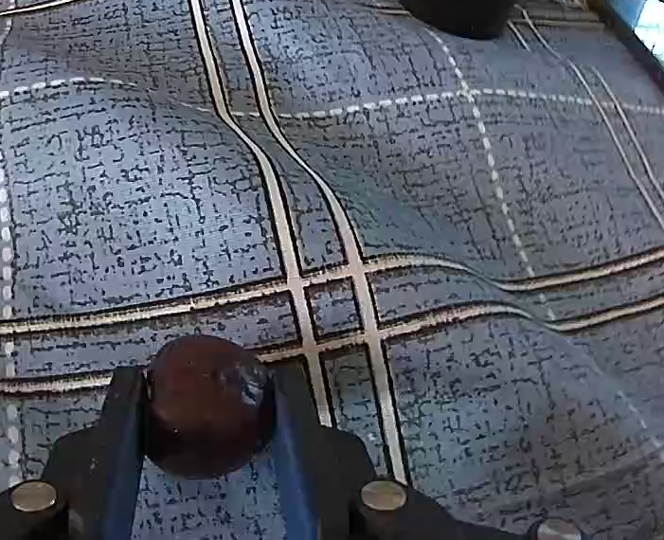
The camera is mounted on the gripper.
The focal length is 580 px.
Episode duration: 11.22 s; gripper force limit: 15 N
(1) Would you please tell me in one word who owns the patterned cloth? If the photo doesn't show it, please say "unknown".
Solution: Unknown
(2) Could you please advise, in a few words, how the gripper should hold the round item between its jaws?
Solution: Gently, without squeezing hard.
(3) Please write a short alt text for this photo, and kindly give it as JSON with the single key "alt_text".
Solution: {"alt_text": "A gripper holding a dark red, round object above a grey-blue plaid cloth"}
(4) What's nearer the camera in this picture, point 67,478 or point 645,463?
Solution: point 67,478
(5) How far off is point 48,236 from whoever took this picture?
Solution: 13.2 centimeters
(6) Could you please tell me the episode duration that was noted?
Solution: The episode duration was 11.22 s.
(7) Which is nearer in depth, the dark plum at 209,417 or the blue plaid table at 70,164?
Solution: the dark plum
